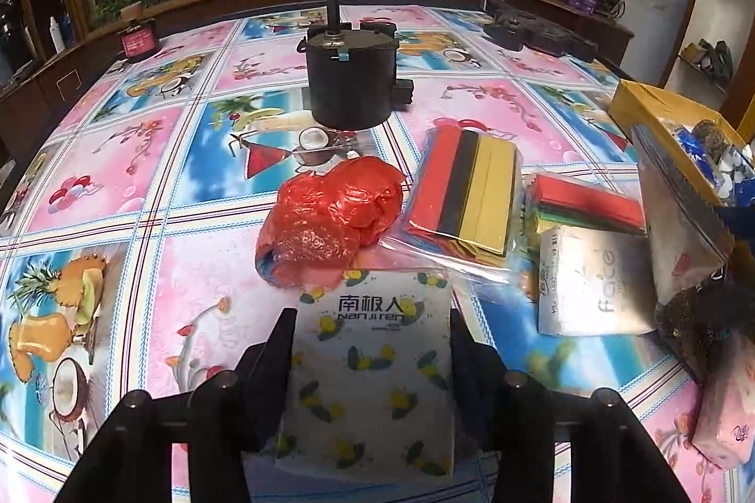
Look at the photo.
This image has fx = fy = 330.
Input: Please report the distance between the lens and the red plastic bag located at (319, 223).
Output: 11.7 centimeters
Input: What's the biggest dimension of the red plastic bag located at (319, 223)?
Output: 6.9 centimeters
